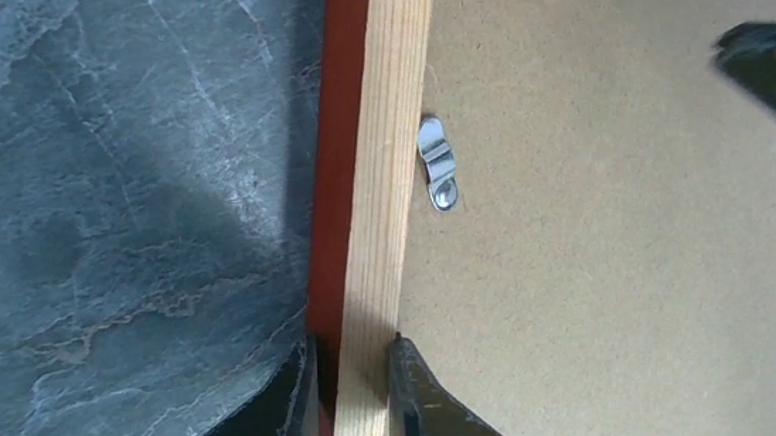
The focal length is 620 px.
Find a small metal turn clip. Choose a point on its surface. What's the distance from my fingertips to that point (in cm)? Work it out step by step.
Where the fingertips would meet: pixel (355, 351), depth ≈ 14.9 cm
Small metal turn clip: pixel (436, 183), depth ≈ 14.6 cm
Ahead = object depth − fingertip depth = 14.6 − 14.9 = -0.3 cm
Right of the fingertips ≈ 1.9 cm
Down from the fingertips ≈ -4.0 cm
Total distance = √(ahead² + right² + down²) = √((-0.3)² + 1.9² + (-4.0)²) = 4.4 cm
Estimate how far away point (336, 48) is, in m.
0.124
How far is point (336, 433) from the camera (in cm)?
14.3
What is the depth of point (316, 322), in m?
0.145
